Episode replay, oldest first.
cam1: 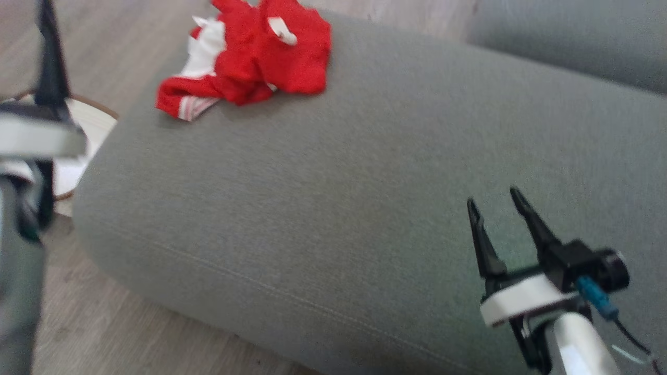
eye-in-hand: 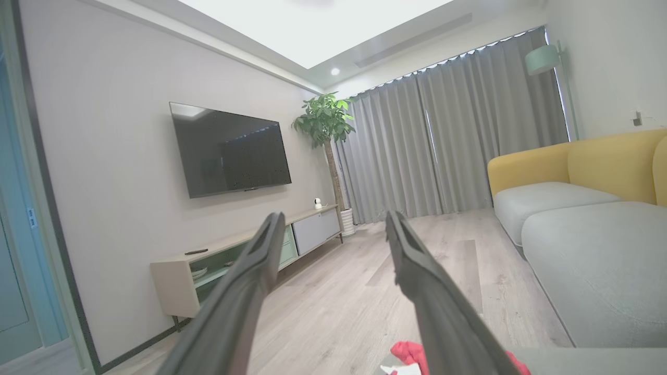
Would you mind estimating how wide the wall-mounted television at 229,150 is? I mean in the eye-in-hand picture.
0.71 m
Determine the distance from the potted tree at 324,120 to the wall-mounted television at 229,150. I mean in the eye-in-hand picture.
1.43 m
